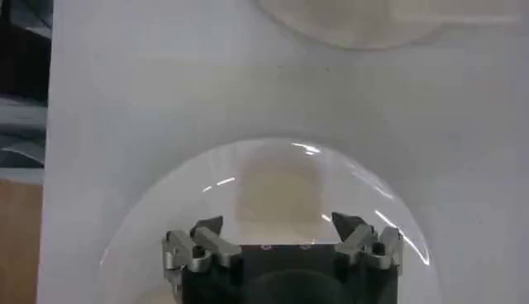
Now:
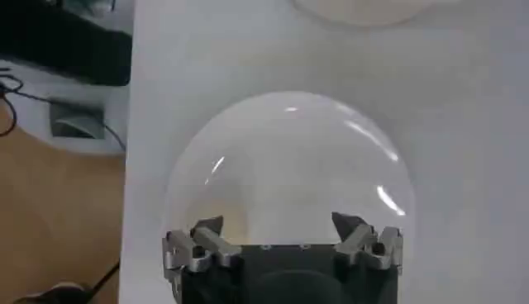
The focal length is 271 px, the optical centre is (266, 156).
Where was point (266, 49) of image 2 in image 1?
[235, 79]
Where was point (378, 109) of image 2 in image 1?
[385, 155]
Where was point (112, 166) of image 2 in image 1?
hidden
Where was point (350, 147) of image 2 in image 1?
[351, 210]
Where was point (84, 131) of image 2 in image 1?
[35, 160]
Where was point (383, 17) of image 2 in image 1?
[388, 36]
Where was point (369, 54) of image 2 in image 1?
[371, 84]
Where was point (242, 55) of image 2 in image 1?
[203, 87]
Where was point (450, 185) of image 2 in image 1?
[478, 251]
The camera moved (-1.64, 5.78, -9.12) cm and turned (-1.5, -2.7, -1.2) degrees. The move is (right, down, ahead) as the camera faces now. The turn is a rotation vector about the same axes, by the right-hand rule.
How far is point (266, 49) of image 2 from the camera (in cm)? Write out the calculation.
In image 1: (235, 79)
Lens distortion: small
Corrected for the turn = (235, 79) rotated by (1.5, 2.7, 1.2) degrees = (249, 71)
Disparity in y = 71 - 49 = 22 px
Pixels from centre = 71 - 156 = -85 px
Depth = (focal length × move down - pixels from centre × move ahead) / disparity = (271 × 5.78 - (-85) × (-9.12)) / 22 = (1566.38 - 775.2) / 22 = 791.18 / 22 = 36.0 cm
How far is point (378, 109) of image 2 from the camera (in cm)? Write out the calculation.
In image 1: (385, 155)
Lens distortion: small
Corrected for the turn = (385, 155) rotated by (1.5, 2.7, 1.2) degrees = (401, 150)
Disparity in y = 150 - 109 = 41 px
Pixels from centre = 150 - 156 = -6 px
Depth = (focal length × move down - pixels from centre × move ahead) / disparity = (271 × 5.78 - (-6) × (-9.12)) / 41 = (1566.38 - 54.72) / 41 = 1511.66 / 41 = 36.9 cm
